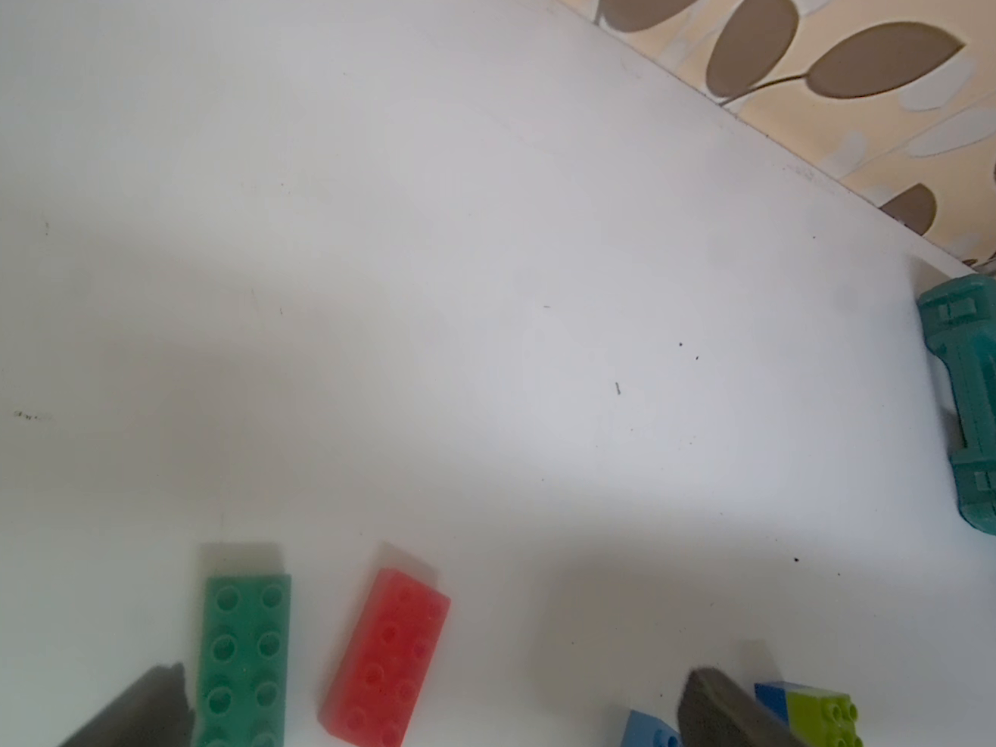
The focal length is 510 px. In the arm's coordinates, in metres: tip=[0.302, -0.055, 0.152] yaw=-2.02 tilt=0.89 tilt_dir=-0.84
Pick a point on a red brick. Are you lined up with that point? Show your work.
Red brick: pixel (387, 663)
Going straight down, the gripper lands at: (291, 638)
Error right in the image ≈ 0.036 m
Error up in the image ≈ -0.008 m
Image right, in the arm's axes = (cos(yaw), sin(yaw)) = (cos(-2.02), sin(-2.02)) = (-0.434, -0.901)
Image up, in the arm's axes = (-sin(yaw), cos(yaw)) = (0.901, -0.434)
Move = error right · image right + error up · image up = 0.036 · (-0.434, -0.901) + (-0.008) · (0.901, -0.434) = (-0.023, -0.029) m
Target = tip + move = (0.302, -0.055) + (-0.023, -0.029) = (0.279, -0.084) m
Distance to move = √((-0.023)² + (-0.029)²) = 0.037 m
Lined up (within 0.02 m)? 0.037 ≥ 0.02, so no
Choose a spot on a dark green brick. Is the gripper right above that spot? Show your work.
Dark green brick: pixel (242, 674)
Going straight down, the gripper lands at: (291, 638)
Error right in the image ≈ -0.021 m
Error up in the image ≈ -0.010 m
Image right, in the arm's axes = (cos(yaw), sin(yaw)) = (cos(-2.02), sin(-2.02)) = (-0.434, -0.901)
Image up, in the arm's axes = (-sin(yaw), cos(yaw)) = (0.901, -0.434)
Move = error right · image right + error up · image up = -0.021 · (-0.434, -0.901) + (-0.010) · (0.901, -0.434) = (0.000, 0.023) m
Target = tip + move = (0.302, -0.055) + (0.000, 0.023) = (0.302, -0.032) m
Distance to move = √(0.000² + 0.023²) = 0.023 m
Lined up (within 0.02 m)? 0.023 ≥ 0.02, so no
